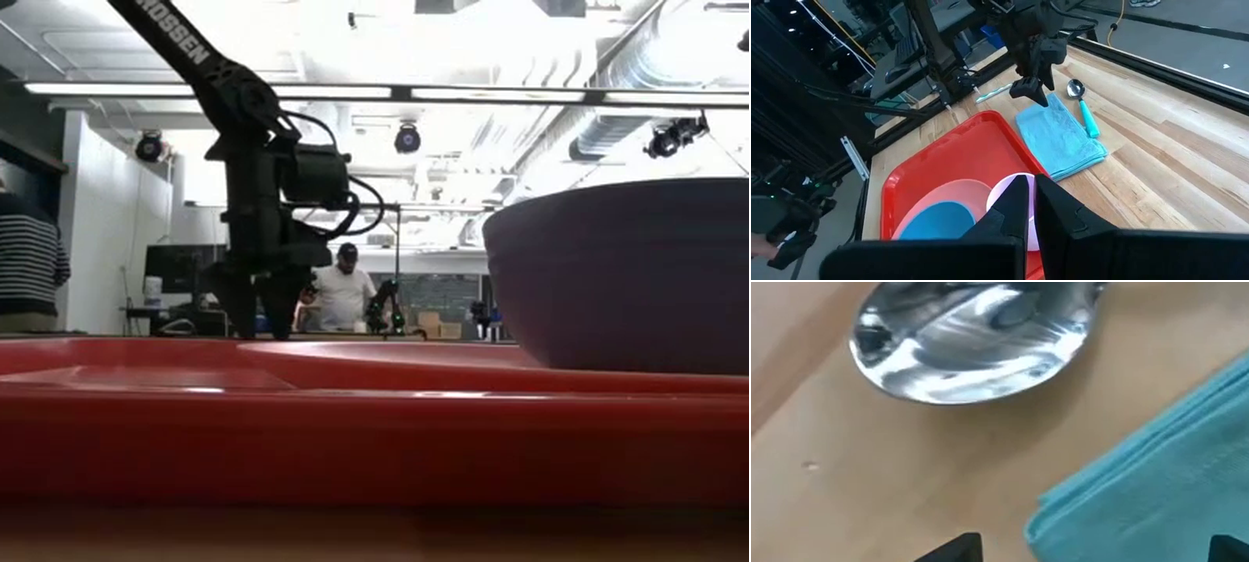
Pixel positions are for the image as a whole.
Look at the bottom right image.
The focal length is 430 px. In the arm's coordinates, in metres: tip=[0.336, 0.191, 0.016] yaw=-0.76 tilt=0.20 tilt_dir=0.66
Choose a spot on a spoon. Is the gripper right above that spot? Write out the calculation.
Spoon: at (976, 328)
Going straight down, the gripper lands at: (1101, 552)
Offset right in the picture ≈ -0.030 m
Offset up in the picture ≈ 0.055 m
Picture right, in the arm's axes = (cos(yaw), sin(yaw)) = (cos(-0.76), sin(-0.76)) = (0.725, -0.689)
Picture up, in the arm's axes = (-sin(yaw), cos(yaw)) = (0.689, 0.725)
Move = offset right · picture right + offset up · picture up = -0.030 · (0.725, -0.689) + 0.055 · (0.689, 0.725) = (0.016, 0.061) m
New position = tip + move = (0.336, 0.191) + (0.016, 0.061) = (0.352, 0.252) m
Distance to move = √(0.016² + 0.061²) = 0.063 m
Lined up (within 0.02 m)? 0.063 ≥ 0.02, so no
